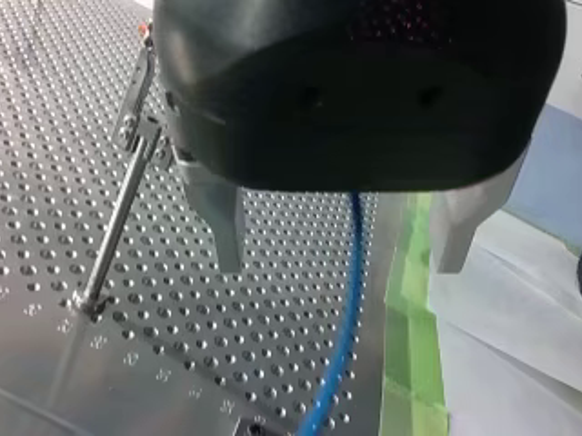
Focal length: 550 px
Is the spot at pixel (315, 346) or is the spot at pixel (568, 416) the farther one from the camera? The spot at pixel (568, 416).
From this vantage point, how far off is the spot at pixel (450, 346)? 46.7 centimetres.
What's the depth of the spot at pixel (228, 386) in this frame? 32.1 centimetres.
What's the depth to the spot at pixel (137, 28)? 79.3 centimetres.
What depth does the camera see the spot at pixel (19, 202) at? 37.4 centimetres.
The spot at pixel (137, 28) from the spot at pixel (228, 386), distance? 62.3 centimetres.
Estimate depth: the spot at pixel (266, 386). 33.4 centimetres.
